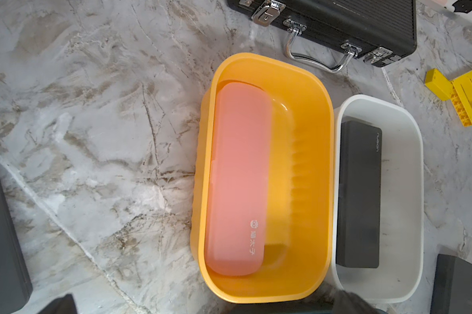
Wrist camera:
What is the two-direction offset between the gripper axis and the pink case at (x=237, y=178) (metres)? right 0.037 and down 0.076
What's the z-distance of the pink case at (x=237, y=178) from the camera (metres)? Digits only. 0.317
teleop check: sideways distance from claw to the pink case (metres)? right 0.037
